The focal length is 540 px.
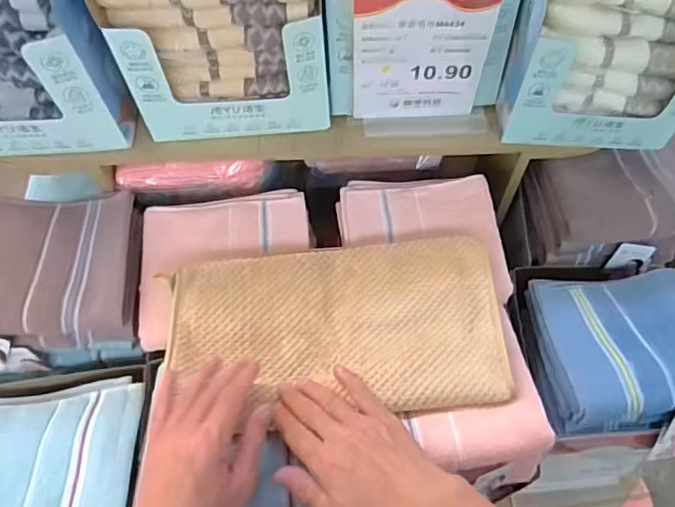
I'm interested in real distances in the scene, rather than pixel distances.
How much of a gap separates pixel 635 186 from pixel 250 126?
477 millimetres

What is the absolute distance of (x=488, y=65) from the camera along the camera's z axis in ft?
1.960

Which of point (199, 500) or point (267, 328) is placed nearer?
point (199, 500)

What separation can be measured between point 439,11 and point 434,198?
22.5cm

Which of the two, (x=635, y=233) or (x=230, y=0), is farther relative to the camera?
(x=635, y=233)

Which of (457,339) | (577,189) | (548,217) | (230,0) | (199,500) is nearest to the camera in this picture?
(199,500)

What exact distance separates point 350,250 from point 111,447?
0.299 meters

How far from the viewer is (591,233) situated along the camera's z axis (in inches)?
24.45

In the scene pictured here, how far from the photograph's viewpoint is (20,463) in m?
0.565

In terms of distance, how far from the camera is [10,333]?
591mm

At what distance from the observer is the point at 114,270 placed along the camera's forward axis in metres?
0.618

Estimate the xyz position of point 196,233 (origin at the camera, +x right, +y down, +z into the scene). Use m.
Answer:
(-0.159, -0.025, 0.643)

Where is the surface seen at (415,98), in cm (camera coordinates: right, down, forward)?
(9.1, -17.9, 60.7)

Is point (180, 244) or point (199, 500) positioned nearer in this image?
point (199, 500)

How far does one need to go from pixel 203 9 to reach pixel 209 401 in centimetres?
34.9

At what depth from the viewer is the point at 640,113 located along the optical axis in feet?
1.815

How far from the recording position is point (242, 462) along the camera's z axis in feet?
1.519

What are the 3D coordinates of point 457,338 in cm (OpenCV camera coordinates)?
(12.5, 8.6, 55.1)

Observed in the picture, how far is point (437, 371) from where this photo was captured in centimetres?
53.6

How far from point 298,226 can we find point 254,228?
51 millimetres

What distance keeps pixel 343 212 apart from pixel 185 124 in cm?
20.1

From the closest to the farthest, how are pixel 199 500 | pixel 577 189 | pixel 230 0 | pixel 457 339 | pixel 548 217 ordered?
pixel 199 500
pixel 230 0
pixel 457 339
pixel 577 189
pixel 548 217

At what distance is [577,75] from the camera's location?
531 millimetres
